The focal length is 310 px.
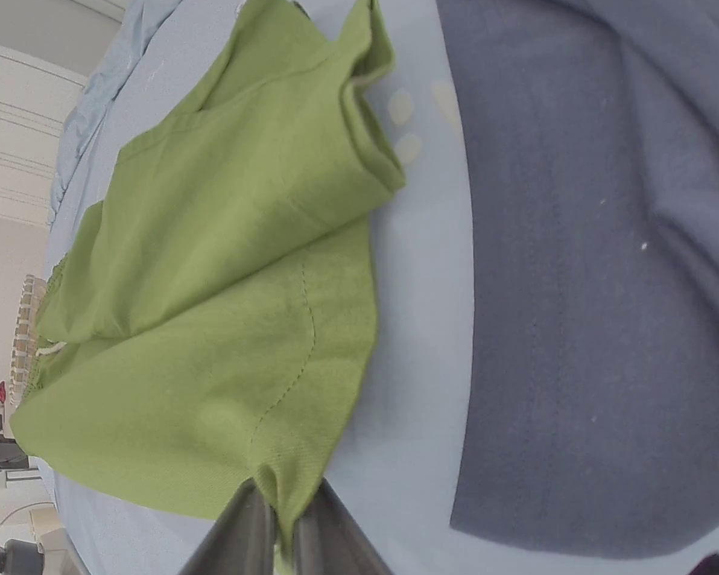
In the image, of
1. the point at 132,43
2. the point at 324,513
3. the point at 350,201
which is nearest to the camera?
the point at 324,513

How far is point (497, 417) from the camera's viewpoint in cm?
7.4

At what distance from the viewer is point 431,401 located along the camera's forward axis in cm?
8.4

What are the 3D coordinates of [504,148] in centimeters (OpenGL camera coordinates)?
(4.3, 3.9, -8.6)

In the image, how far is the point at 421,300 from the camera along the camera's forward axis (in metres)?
0.09

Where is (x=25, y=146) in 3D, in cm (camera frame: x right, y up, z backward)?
(-162.9, 80.3, -93.7)

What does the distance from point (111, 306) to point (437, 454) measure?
19.9 centimetres

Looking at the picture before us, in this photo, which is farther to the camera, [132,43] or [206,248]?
[132,43]

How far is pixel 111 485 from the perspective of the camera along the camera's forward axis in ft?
0.40

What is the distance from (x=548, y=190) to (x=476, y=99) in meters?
0.04

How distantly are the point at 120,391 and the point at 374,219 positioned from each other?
0.507 feet

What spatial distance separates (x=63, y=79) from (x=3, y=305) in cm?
241.7

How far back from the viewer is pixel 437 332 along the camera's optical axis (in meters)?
0.09

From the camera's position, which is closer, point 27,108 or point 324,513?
point 324,513

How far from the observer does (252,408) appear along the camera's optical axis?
0.305 feet

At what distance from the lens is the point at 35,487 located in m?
1.61

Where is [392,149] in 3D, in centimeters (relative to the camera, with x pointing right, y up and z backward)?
(1.3, 4.7, -10.5)

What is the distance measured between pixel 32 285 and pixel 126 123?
1.094ft

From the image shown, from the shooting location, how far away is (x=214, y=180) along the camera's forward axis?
0.13 m

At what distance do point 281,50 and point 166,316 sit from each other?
0.15 m

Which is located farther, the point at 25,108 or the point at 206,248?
the point at 25,108

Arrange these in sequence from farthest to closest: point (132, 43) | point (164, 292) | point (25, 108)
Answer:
point (25, 108)
point (132, 43)
point (164, 292)

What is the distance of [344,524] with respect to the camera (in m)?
0.06
